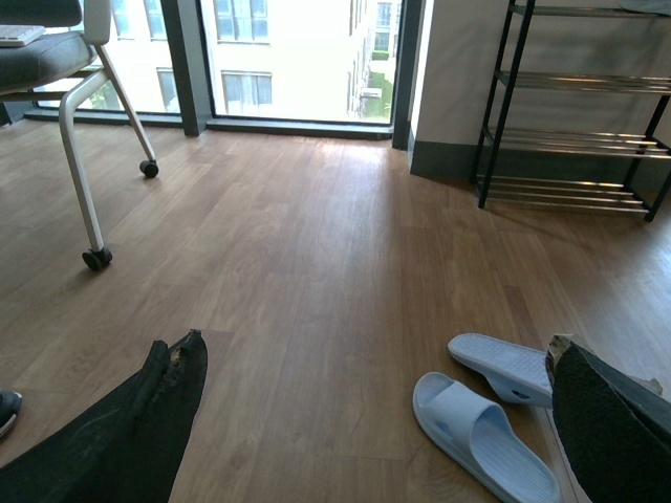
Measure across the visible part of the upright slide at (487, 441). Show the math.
Physical span ≈ 9.2 cm
Edges: (465, 468), (507, 419)
Span in pixels = sqrt((507 - 465)^2 + (468 - 419)^2) = 65 px
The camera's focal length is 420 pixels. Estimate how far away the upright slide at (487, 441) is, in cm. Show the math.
Distance = focal length * physical span / span in pixels = 420 * 9.2 / 65 = 59.4 cm
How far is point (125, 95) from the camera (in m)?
1.09
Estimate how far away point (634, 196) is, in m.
1.31
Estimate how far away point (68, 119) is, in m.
0.86
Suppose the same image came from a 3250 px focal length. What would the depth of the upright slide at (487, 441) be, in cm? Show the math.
Distance = focal length * physical span / span in pixels = 3250 * 9.2 / 65 = 460.0 cm
